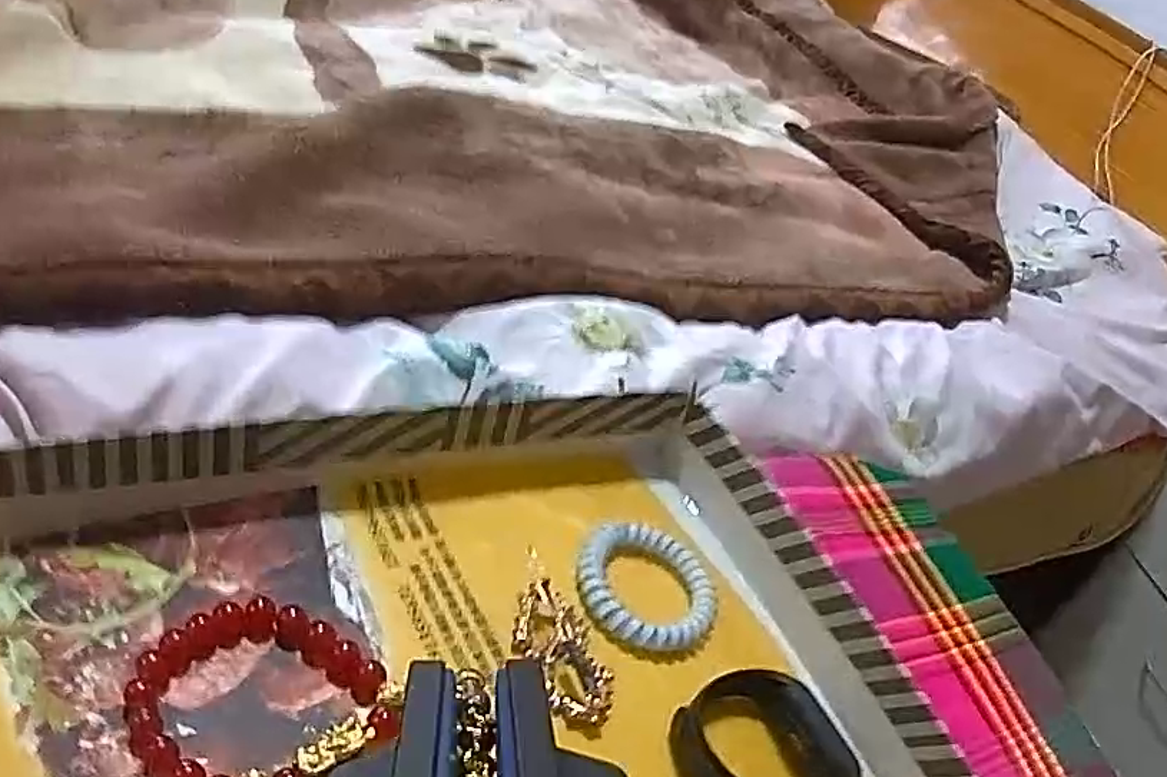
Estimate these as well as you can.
Q: To reach the black wristband from the image centre, should the gripper move away from or towards the image's left edge?
A: away from
Q: If a gradient fades the image to black at its bottom edge, which of the black wristband or the pale blue coil would be dimmed more?
A: the black wristband
